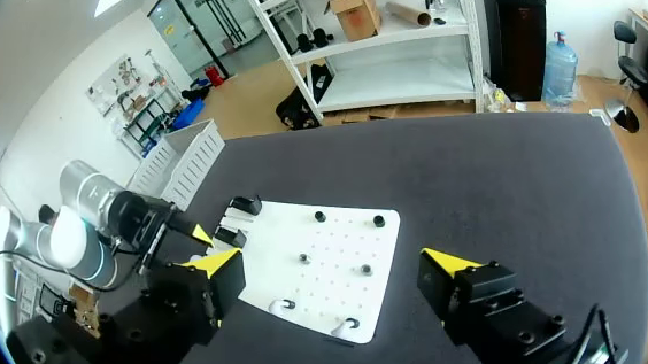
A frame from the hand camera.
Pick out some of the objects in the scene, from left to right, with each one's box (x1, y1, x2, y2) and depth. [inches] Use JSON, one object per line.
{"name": "white plastic basket", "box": [128, 119, 225, 210], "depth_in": 17.6}
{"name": "white pegboard", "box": [221, 201, 400, 343], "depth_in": 10.6}
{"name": "white hook", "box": [268, 299, 295, 317], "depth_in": 8.9}
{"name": "white metal shelf", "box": [292, 9, 468, 64], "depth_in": 44.3}
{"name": "white metal shelf", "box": [318, 60, 476, 113], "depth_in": 60.1}
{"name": "white hook", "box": [331, 317, 360, 341], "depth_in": 8.4}
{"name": "brown cardboard tube", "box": [385, 2, 431, 26], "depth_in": 40.1}

